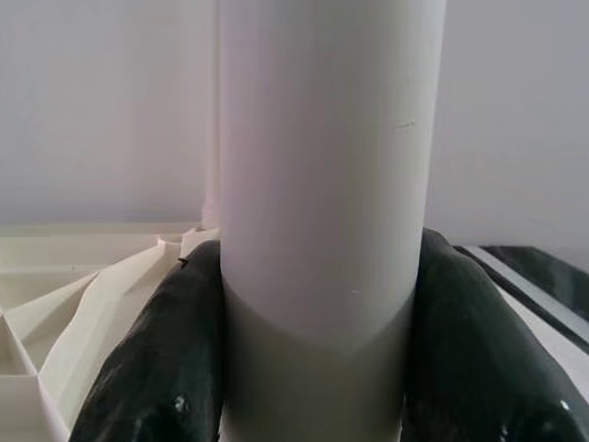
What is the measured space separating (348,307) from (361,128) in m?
0.025

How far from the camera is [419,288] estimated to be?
0.075 metres

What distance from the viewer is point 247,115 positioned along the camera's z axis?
0.216 ft

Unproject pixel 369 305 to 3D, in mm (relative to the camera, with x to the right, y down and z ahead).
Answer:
(11, 12, 68)

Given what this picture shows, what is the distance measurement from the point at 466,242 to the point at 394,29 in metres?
0.632

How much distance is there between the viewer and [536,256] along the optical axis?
617 mm

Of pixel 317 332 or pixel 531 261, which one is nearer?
pixel 317 332

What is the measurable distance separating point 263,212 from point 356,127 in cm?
1.7

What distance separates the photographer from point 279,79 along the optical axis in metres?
0.062

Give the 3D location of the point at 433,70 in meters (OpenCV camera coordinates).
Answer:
(0.020, -0.022, 0.067)

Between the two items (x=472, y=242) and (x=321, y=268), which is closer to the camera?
(x=321, y=268)

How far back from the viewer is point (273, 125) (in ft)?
0.207

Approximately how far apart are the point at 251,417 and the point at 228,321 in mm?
17

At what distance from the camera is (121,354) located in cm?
6.1

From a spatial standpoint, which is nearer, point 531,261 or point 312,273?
point 312,273

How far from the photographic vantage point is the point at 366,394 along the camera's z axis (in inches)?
2.83

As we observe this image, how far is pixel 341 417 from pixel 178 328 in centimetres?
3.0

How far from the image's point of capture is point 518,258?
0.616 meters

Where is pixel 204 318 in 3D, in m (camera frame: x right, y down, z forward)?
(-0.013, 0.014, 0.067)

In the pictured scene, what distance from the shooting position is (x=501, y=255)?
0.623 metres

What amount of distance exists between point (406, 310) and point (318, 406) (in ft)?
0.066
